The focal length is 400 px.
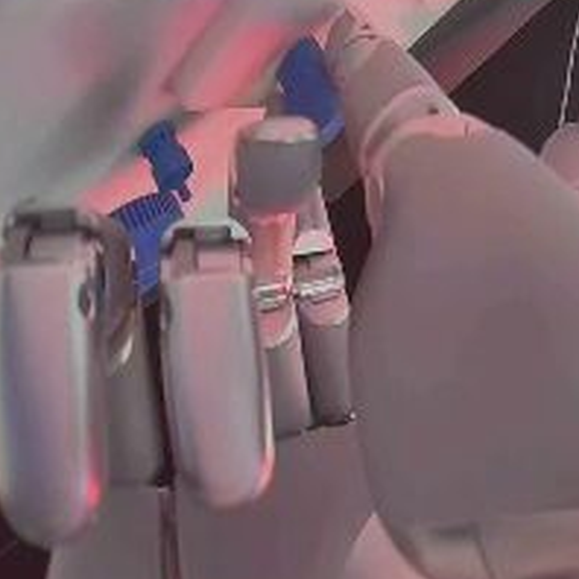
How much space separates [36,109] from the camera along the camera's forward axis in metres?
0.086

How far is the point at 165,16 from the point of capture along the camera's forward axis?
9.0cm

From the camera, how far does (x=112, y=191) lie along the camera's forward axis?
0.146 metres

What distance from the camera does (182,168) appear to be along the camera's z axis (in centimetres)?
13.5

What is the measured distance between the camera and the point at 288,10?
10.9 cm

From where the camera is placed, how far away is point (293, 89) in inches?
4.96

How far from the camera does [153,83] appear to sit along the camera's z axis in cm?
11.0

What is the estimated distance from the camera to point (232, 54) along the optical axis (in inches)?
4.35

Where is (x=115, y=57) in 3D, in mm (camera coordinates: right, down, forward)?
(-47, -45, 91)

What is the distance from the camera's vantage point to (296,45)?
4.93 inches

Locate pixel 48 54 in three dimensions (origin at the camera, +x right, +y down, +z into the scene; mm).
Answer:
(-56, -38, 75)

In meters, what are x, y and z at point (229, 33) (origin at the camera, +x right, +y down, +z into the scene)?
(-0.019, -0.058, 0.104)
